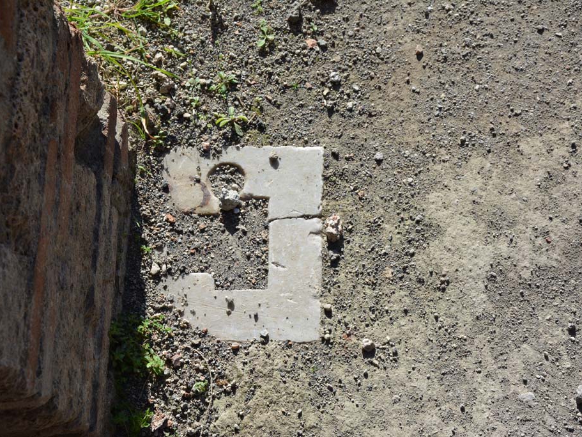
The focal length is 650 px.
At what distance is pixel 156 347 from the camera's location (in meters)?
3.40

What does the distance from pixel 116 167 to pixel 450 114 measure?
72.5 inches

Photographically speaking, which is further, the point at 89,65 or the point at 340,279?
the point at 340,279

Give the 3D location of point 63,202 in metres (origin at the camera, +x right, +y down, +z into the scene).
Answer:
(-0.86, -0.06, 2.47)

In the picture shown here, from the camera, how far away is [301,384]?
11.0ft

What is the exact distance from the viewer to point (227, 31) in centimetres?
379

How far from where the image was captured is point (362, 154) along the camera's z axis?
3.60 m

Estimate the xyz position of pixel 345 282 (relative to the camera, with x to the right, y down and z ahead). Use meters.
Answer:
(0.29, 0.34, 3.46)

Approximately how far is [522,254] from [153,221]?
2007 mm

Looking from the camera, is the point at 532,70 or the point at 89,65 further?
the point at 532,70

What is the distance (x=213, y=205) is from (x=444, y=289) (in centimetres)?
133

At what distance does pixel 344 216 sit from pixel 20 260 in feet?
6.18

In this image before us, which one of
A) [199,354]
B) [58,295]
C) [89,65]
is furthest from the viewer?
[199,354]

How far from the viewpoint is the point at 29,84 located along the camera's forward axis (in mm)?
2132

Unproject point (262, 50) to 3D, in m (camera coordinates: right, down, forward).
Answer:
(-0.17, -0.97, 3.76)

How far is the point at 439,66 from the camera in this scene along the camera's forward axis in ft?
12.2

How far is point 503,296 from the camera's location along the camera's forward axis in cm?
341

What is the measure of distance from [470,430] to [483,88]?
185 centimetres

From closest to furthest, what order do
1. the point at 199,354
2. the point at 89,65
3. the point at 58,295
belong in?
1. the point at 58,295
2. the point at 89,65
3. the point at 199,354

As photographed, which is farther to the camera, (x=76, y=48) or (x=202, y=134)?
(x=202, y=134)

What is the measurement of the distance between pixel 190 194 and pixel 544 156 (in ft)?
6.45

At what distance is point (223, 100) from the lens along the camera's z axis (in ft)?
12.1

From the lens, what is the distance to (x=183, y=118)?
3682 millimetres
